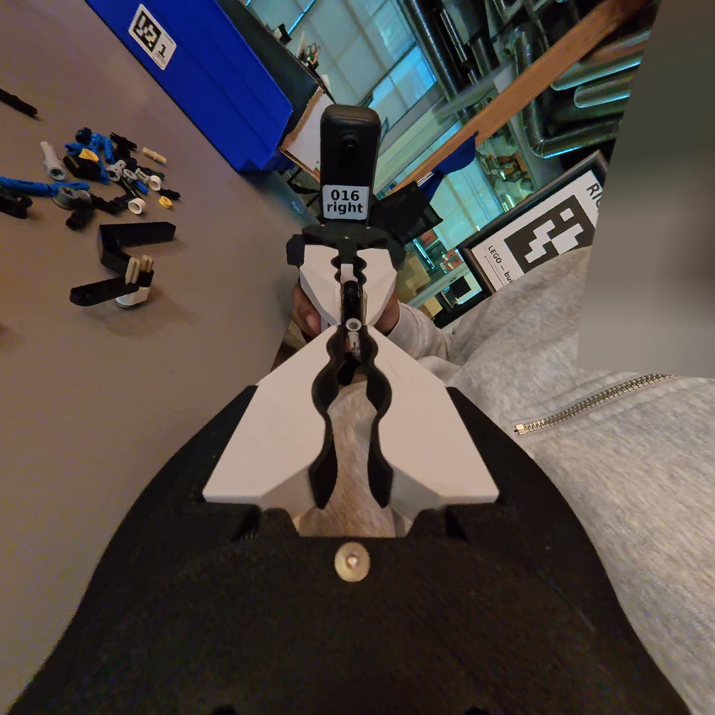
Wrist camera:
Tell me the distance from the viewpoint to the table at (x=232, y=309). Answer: 21.3 centimeters
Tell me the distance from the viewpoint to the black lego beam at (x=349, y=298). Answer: 16.3 centimeters
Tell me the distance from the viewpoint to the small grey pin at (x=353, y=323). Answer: 14.1 centimeters
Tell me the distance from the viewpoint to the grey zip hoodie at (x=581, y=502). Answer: 14.7 centimeters
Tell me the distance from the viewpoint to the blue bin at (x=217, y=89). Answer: 33.0 centimeters
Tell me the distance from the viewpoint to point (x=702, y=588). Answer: 10.7 centimeters
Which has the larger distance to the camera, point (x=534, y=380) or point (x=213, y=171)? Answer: point (x=213, y=171)
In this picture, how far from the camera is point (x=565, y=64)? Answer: 198.9 centimeters
